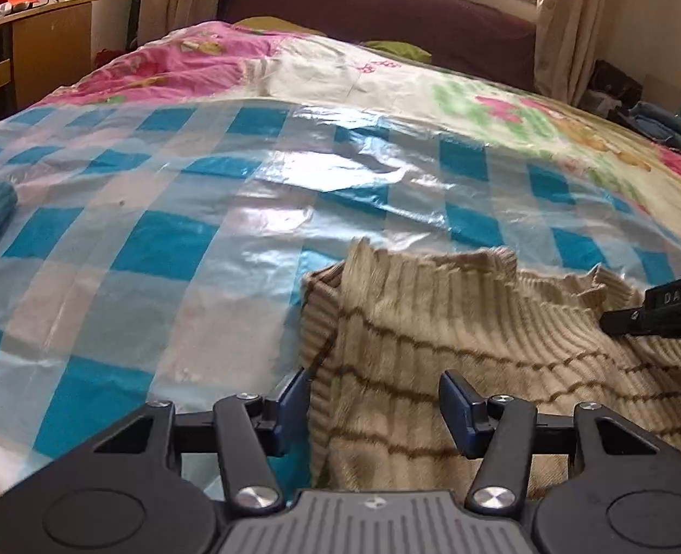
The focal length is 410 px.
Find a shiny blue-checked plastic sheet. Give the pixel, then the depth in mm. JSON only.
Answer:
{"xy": [165, 243], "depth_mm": 234}

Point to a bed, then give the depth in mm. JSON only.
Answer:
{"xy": [426, 86], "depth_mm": 729}

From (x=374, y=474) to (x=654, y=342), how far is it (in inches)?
9.03

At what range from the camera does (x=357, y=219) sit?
0.978ft

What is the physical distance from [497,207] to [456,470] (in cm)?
29.4

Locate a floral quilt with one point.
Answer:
(561, 124)

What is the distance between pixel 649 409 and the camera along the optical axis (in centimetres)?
18.7

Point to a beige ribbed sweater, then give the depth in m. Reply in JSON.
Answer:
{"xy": [507, 357], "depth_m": 0.191}

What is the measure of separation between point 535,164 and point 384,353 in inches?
14.72

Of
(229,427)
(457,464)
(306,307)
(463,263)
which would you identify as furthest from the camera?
(463,263)

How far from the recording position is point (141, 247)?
0.228m

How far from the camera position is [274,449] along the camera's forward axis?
3.95 inches

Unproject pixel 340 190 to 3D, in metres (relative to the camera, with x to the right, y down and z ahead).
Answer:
(-0.001, -0.069, 0.319)

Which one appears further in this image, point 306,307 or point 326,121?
point 326,121

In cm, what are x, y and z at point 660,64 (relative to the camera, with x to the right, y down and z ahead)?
(167.2, -116.0, 142.5)

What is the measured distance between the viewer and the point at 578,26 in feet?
4.829

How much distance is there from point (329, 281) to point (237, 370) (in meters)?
0.074

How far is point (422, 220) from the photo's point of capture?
0.324 metres

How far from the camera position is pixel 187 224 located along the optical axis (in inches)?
9.84

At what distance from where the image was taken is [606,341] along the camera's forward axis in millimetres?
227

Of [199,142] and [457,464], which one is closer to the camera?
[457,464]
